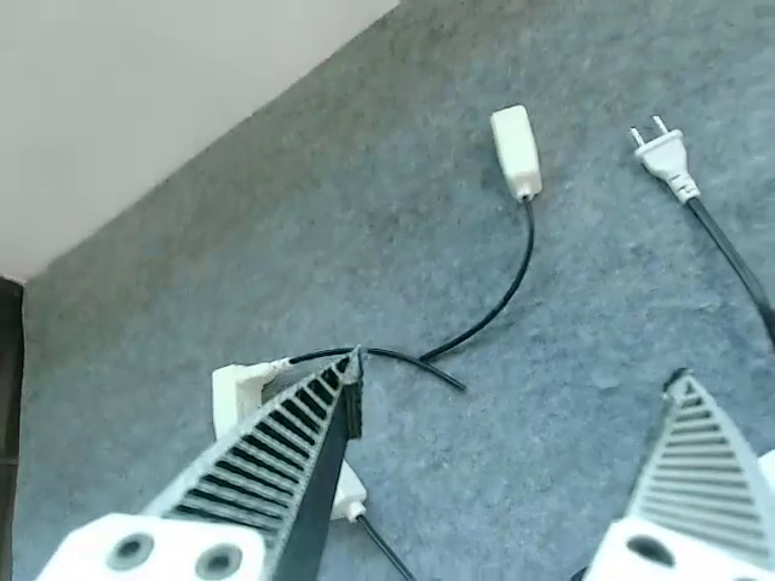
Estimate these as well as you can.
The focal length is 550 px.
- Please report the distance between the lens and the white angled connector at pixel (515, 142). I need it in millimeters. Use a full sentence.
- The distance from the camera to the white angled connector at pixel (515, 142) is 319 millimeters.
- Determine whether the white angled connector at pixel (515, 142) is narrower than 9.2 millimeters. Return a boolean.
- False
